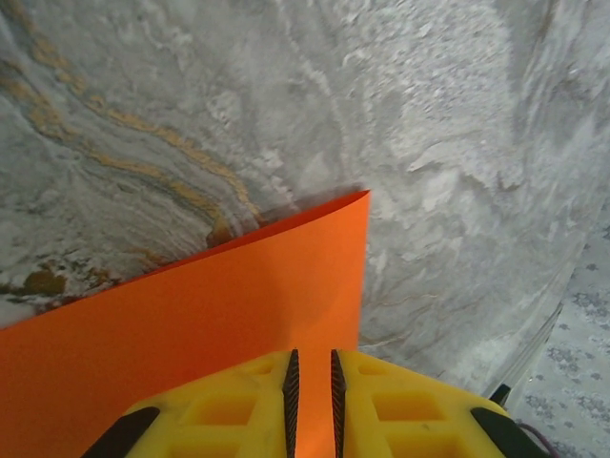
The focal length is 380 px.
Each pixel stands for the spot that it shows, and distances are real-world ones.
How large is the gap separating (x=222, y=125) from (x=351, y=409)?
2.15 inches

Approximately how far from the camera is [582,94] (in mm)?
224

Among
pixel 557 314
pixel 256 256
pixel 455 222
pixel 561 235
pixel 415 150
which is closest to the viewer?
pixel 256 256

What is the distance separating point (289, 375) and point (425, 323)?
0.13m

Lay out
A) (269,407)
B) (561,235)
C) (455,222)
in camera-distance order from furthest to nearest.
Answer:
1. (561,235)
2. (455,222)
3. (269,407)

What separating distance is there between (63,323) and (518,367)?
1.854ft

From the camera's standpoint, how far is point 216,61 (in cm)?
6.4

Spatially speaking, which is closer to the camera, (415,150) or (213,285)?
(213,285)

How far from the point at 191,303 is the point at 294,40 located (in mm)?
56

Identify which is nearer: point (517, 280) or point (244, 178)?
point (244, 178)

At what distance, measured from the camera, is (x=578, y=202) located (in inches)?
13.55

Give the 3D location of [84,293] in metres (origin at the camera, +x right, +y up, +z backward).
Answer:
(-0.038, -0.011, -0.063)

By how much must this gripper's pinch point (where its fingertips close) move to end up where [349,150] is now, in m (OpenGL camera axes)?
(0.009, 0.055, -0.003)

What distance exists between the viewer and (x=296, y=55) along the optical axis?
0.243 ft

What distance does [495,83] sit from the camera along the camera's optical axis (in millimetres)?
138

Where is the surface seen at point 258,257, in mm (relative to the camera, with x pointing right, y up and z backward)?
(-11, -6, -83)

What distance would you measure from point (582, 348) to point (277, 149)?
27.67 inches

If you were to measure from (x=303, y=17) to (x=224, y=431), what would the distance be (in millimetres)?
75

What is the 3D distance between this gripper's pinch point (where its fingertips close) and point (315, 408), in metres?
0.04

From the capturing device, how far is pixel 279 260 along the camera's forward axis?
0.290ft

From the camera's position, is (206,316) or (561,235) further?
(561,235)

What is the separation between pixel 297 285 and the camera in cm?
9.6

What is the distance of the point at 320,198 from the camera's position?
0.10m

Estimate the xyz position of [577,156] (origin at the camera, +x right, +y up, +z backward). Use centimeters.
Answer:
(19.8, 5.4, -27.4)

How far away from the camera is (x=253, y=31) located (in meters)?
0.07

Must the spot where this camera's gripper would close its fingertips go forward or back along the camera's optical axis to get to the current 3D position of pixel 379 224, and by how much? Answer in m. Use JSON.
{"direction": "forward", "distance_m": 0.027}

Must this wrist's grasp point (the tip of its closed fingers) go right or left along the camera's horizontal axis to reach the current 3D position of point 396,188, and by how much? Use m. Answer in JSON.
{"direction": "right", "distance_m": 0.026}
